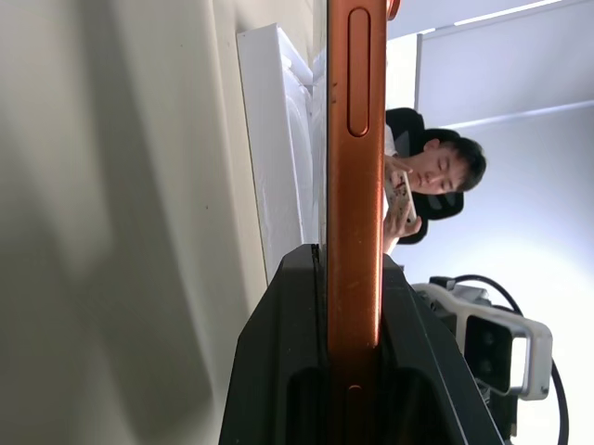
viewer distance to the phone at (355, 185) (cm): 6.1
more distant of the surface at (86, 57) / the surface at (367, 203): surface at (86, 57)
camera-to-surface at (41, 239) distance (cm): 7.0
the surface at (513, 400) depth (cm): 22.6
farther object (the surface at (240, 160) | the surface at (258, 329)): surface at (240, 160)
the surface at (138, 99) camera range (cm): 10.3
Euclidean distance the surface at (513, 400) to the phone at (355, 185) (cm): 23.8
